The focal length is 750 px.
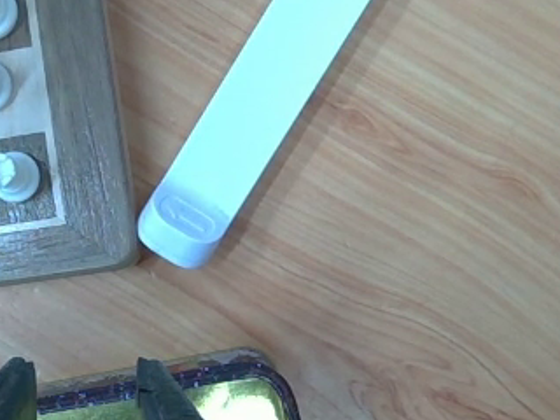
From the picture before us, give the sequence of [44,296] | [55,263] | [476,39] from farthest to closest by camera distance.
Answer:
[476,39]
[44,296]
[55,263]

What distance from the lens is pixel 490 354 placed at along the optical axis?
297 mm

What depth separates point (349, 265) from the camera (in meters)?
0.294

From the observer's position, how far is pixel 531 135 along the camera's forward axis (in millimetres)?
303

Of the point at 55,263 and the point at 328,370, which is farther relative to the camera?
the point at 328,370

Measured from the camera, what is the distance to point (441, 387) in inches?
11.62

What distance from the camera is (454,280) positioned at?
0.976 feet

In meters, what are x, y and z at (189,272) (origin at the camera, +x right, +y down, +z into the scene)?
(-0.035, 0.024, 0.288)

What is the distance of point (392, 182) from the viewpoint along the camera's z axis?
0.297 m

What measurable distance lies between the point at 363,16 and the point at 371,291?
0.102 m

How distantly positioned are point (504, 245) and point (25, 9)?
0.194 meters

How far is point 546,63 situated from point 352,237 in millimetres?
93

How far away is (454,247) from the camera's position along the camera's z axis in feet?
0.978

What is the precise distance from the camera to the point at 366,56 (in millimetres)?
299

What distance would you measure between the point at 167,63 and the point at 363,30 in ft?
0.241

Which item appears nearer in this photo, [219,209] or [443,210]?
[219,209]

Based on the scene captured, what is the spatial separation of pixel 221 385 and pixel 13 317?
98 millimetres

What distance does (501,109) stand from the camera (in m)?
0.302

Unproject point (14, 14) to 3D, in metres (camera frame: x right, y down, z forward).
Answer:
(-0.093, -0.069, 0.258)

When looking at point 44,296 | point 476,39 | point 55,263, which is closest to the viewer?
point 55,263

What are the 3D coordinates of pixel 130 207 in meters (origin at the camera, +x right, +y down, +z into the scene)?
(-0.053, -0.001, 0.264)

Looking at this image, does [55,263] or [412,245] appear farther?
[412,245]

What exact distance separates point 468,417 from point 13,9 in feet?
0.730
